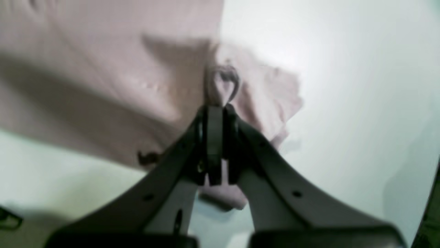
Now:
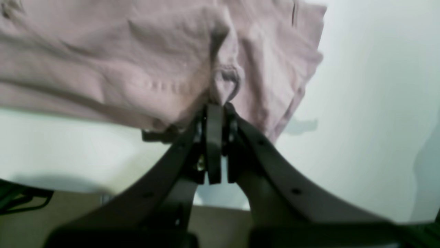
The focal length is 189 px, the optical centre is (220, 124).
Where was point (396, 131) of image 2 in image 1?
[359, 203]
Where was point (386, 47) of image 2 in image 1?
[350, 131]
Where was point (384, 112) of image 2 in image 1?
[348, 185]
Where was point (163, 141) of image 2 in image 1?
hidden
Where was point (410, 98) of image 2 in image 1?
[370, 175]
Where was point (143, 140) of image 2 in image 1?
hidden
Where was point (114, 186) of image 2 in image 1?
hidden
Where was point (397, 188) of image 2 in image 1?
out of view
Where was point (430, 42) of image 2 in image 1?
[386, 130]
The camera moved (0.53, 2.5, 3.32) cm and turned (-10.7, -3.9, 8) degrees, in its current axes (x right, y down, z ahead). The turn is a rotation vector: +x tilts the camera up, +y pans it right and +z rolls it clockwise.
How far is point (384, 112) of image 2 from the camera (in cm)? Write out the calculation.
In image 1: (348, 185)
Lens distortion: small
With the camera's turn undone = (348, 185) rotated by (10.7, 3.9, -8) degrees = (368, 131)
Disparity in y = 131 - 112 = 19 px
Pixels from centre = 131 - 124 = 7 px
Depth = (focal length × move down - pixels from centre × move ahead) / disparity = (189 × 2.5 - 7 × 3.32) / 19 = (472.5 - 23.24) / 19 = 449.26 / 19 = 23.6 cm
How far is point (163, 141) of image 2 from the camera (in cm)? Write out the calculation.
In image 1: hidden, so can't triangulate
Depth ≈ 18.2 cm
